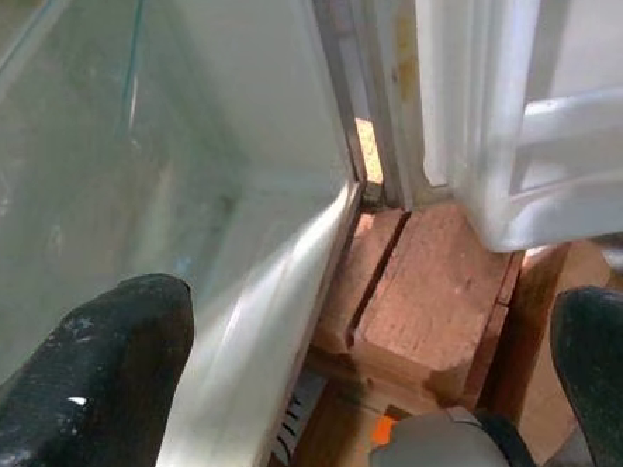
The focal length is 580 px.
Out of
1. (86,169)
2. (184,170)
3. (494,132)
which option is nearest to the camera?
(494,132)

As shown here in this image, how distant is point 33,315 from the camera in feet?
1.012

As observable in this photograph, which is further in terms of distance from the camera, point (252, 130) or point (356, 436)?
point (356, 436)

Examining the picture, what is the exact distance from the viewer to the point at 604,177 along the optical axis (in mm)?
319

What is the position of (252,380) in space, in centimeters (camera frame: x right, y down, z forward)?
(-4.2, 10.4, 39.6)

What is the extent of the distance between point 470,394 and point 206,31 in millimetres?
355

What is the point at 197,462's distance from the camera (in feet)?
1.225

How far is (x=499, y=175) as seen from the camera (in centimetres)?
29.5

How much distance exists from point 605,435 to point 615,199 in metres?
0.287

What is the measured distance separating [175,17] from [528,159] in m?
0.218

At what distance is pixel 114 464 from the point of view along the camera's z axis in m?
0.068

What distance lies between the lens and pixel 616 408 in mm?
79

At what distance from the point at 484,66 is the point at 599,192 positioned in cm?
14.4

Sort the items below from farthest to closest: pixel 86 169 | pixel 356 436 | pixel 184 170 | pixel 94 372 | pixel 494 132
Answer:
pixel 356 436 > pixel 184 170 > pixel 86 169 > pixel 494 132 > pixel 94 372

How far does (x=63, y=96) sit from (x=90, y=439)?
269 mm

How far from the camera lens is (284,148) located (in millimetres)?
432

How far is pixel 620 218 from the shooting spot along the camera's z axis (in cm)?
33.9

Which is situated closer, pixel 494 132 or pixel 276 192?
pixel 494 132

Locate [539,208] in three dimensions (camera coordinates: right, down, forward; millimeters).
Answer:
(135, -14, 333)

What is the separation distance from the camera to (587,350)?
88 millimetres

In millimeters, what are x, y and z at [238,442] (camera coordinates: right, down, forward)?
(-50, 142, 377)

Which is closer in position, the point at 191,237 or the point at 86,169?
the point at 86,169

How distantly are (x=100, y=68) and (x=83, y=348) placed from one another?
0.278 metres
